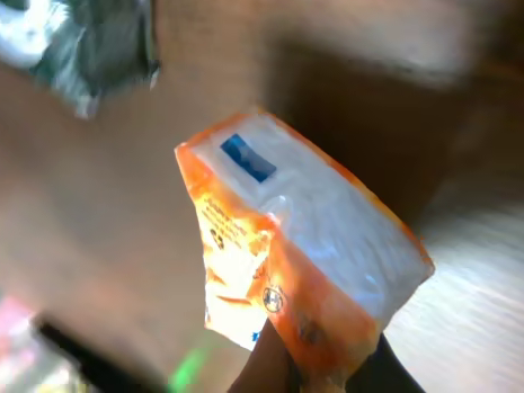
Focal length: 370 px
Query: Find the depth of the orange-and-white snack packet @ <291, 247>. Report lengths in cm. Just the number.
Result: 6.6
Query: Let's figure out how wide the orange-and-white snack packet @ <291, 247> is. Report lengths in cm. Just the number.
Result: 5.0
